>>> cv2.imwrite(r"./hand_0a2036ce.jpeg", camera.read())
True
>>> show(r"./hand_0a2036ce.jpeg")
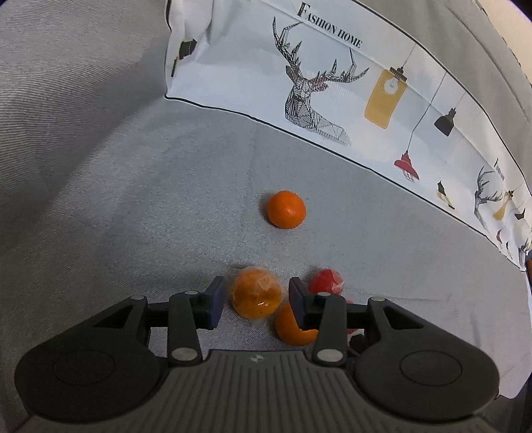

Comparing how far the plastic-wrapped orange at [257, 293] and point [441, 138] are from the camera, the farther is point [441, 138].
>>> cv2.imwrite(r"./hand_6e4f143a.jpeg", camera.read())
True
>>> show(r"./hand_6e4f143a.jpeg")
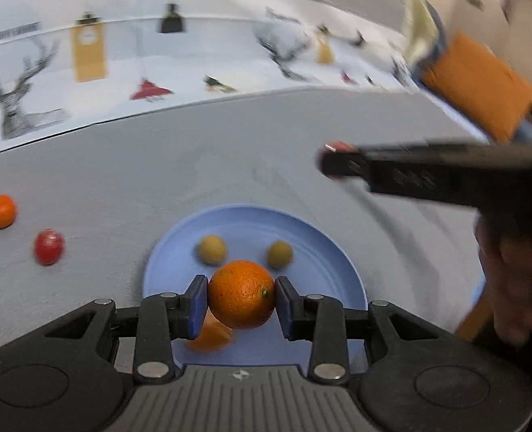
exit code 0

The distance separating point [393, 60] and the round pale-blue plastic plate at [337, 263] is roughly 1.023 meters.
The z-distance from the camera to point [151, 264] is 0.235 meters.
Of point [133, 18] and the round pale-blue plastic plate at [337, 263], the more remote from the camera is point [133, 18].
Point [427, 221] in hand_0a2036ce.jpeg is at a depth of 0.378 meters.
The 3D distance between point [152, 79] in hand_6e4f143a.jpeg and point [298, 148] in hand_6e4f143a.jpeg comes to 0.306 meters.
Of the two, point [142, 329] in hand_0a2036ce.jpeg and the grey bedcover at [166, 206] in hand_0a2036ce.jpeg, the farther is the grey bedcover at [166, 206] in hand_0a2036ce.jpeg.
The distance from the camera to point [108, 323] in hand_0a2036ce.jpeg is 0.070 meters.
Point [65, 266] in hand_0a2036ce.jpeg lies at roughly 0.145 meters from the camera.
